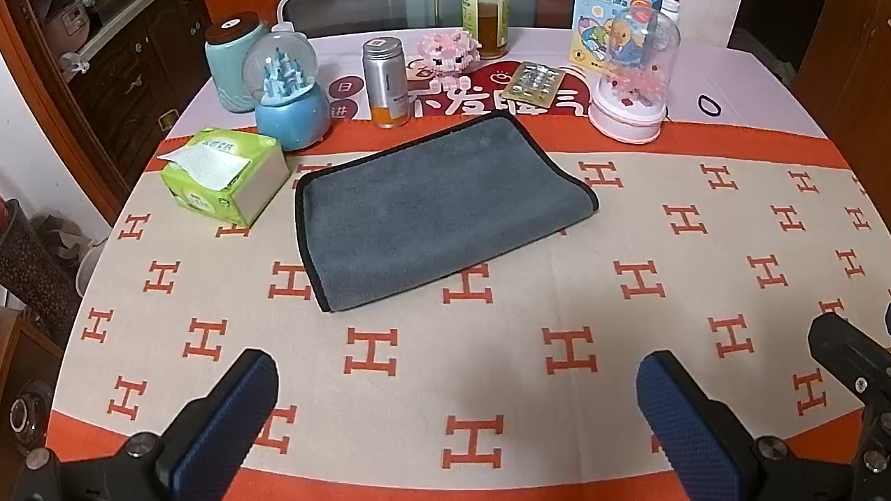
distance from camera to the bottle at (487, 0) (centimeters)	57.9
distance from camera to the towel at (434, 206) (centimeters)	44.6
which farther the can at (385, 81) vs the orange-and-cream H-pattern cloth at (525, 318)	can
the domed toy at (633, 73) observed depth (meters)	0.470
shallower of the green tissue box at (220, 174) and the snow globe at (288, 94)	green tissue box
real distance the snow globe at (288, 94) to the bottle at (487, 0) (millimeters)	325
